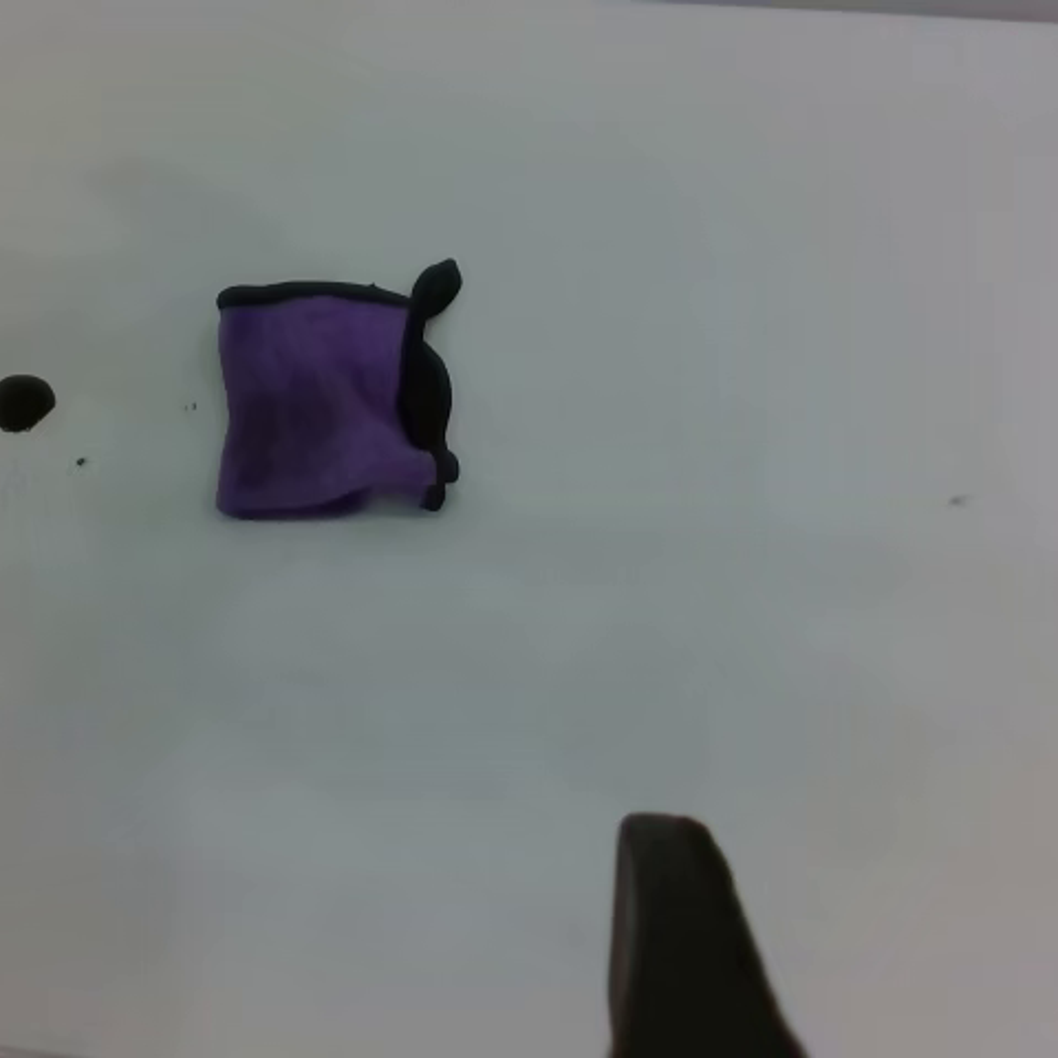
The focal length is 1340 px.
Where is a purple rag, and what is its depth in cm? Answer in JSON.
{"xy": [336, 384], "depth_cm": 57.5}
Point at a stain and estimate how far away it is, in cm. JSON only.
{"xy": [23, 397], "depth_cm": 60.4}
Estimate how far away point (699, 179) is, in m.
0.647
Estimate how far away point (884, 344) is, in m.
0.589
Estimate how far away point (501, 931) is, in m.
0.468
